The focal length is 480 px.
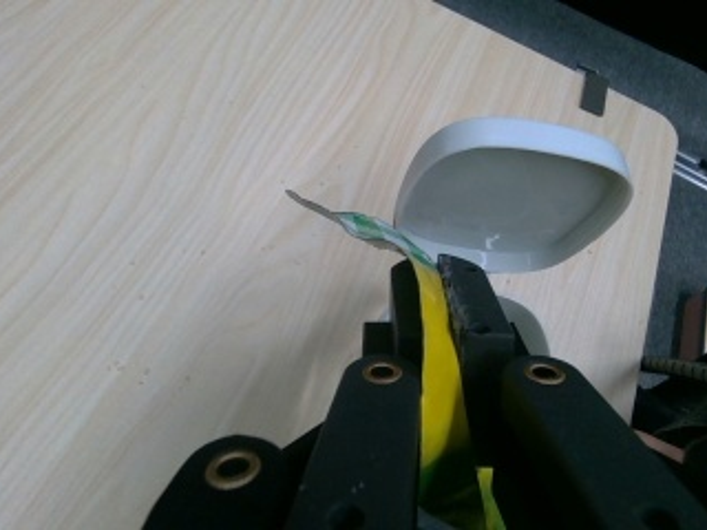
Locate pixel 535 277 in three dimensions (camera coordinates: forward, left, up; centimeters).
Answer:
(32.3, -12.7, -0.8)

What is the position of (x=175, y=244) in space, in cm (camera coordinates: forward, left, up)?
(29.7, 10.7, 1.3)

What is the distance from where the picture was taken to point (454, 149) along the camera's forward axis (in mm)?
135

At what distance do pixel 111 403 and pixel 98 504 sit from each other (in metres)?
0.048

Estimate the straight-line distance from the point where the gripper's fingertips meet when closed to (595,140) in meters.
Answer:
0.073

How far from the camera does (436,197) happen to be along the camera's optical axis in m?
0.169

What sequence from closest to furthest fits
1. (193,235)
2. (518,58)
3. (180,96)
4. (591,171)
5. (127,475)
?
(591,171), (127,475), (193,235), (180,96), (518,58)

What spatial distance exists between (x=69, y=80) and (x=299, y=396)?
0.260 m

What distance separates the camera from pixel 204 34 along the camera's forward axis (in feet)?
1.194

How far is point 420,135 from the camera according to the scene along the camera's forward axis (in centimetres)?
35.6

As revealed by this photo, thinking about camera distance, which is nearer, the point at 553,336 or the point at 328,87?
the point at 553,336

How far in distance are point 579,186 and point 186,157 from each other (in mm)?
252

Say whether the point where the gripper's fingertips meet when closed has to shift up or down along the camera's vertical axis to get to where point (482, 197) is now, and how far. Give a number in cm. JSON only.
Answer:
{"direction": "up", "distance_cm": 3.1}

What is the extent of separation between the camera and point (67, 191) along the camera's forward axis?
0.301 meters

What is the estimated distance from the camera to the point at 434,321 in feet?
0.296

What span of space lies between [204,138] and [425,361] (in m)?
0.289

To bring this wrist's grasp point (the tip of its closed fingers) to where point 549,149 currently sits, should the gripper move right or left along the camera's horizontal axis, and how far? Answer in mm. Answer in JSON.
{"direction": "right", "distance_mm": 36}

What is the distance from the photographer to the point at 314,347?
0.284m

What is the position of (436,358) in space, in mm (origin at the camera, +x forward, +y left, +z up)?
(83, -15, -16)

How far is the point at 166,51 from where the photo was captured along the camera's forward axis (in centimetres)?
35.3

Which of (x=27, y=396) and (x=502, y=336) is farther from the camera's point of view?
(x=27, y=396)

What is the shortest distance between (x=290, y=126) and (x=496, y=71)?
184mm

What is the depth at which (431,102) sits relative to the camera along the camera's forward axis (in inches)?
14.56

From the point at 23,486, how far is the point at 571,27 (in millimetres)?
1642

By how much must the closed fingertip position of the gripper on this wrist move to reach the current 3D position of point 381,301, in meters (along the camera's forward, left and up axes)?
(0.190, 0.001, -0.016)

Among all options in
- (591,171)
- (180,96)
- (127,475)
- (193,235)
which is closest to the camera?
(591,171)

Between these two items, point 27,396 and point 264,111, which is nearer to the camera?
point 27,396
